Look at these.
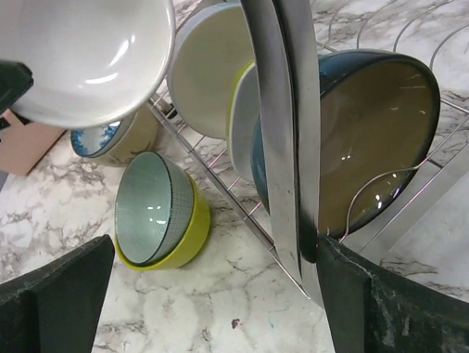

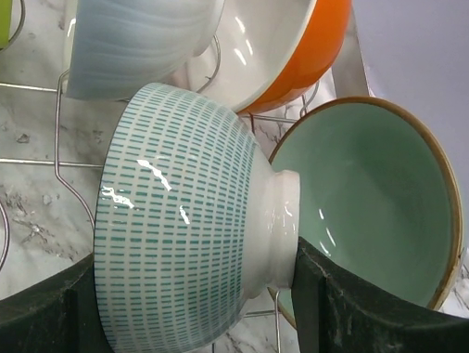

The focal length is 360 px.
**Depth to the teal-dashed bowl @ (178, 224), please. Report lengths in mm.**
Approximately 103 mm.

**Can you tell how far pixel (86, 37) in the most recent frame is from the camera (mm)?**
Approximately 134 mm.

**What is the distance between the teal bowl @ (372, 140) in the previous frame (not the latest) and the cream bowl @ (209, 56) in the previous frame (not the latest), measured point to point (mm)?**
Approximately 148 mm.

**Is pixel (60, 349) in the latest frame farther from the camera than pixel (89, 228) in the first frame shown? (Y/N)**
N.

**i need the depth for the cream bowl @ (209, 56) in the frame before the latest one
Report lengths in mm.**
Approximately 304 mm.

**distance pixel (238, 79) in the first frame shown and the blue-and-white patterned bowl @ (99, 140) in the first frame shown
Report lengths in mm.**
Approximately 311 mm.

